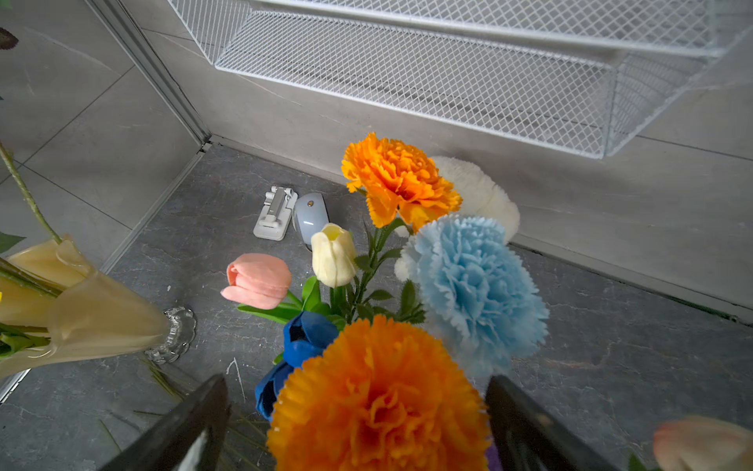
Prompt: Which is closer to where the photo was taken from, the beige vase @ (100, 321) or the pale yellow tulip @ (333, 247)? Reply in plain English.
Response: The pale yellow tulip is closer to the camera.

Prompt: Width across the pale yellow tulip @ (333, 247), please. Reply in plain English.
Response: About 29 mm, judging by the image.

